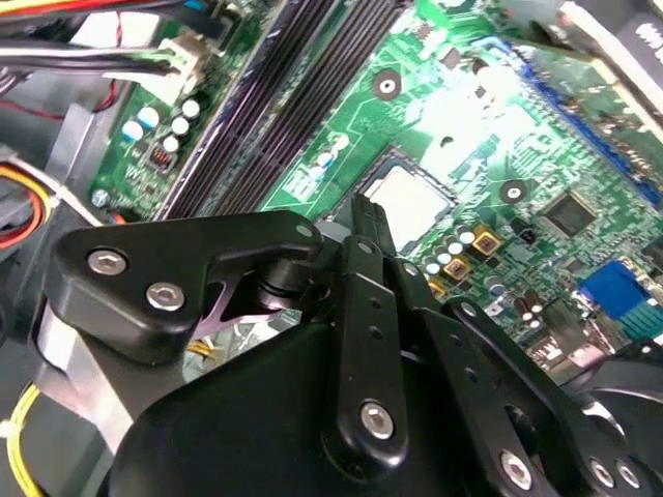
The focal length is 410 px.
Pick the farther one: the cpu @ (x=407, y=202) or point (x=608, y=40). The cpu @ (x=407, y=202).
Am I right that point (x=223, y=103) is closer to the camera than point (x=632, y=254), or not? Yes.
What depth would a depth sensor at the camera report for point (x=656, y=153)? 11.3 centimetres.
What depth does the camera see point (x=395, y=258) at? 13.1 centimetres.
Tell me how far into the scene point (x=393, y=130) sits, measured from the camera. 17.2 centimetres.
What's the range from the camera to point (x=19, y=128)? 18.7 centimetres.
